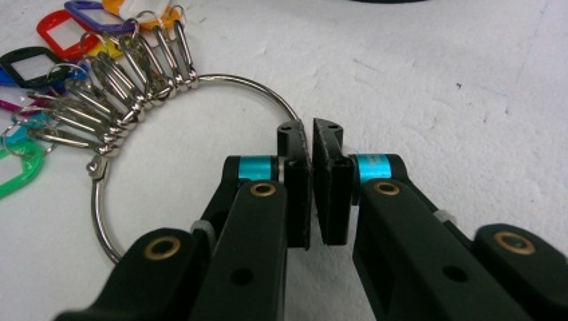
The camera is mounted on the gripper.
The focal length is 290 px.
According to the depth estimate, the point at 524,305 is 5 centimetres from the camera.
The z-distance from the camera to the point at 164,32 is 14 centimetres.
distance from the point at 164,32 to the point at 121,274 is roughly 13 centimetres
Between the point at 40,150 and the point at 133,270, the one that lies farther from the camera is the point at 40,150.
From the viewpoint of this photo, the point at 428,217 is 6 centimetres away.
